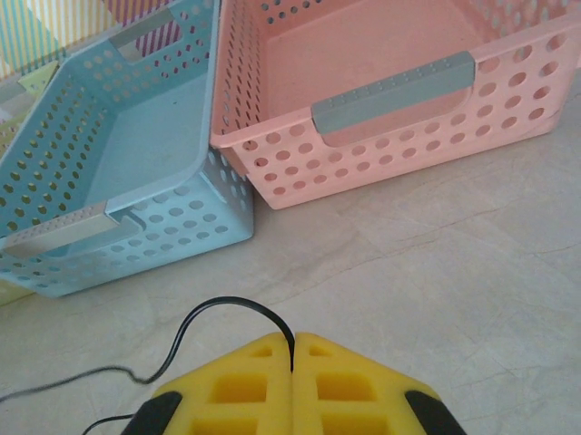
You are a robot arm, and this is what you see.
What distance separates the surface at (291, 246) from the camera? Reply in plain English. The range from the camera to the surface at (291, 246) is 24.5 centimetres.
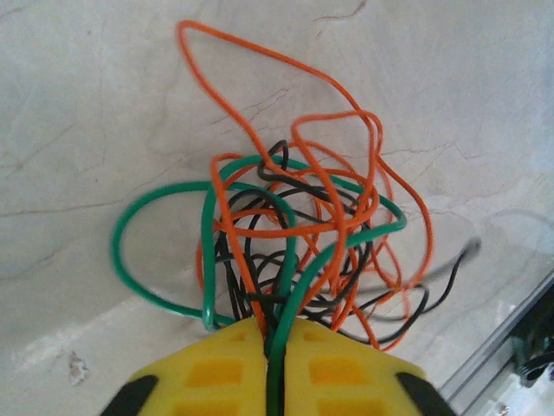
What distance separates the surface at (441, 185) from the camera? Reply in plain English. The range from the camera to the surface at (441, 185) is 17.8 centimetres.
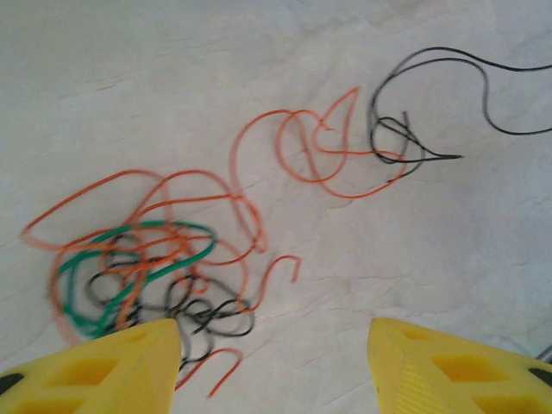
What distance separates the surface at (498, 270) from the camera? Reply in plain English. The range from the camera to the surface at (498, 270) is 34.3 centimetres.
